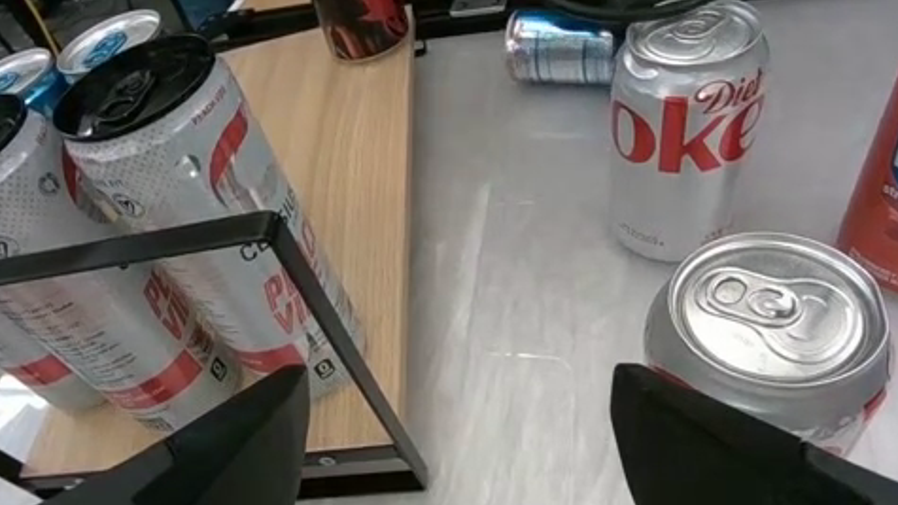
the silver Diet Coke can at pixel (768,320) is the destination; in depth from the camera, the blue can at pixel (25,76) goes closer
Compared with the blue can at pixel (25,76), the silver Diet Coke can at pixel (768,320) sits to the right in the photo.
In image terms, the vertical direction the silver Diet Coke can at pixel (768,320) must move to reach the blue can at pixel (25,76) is up.
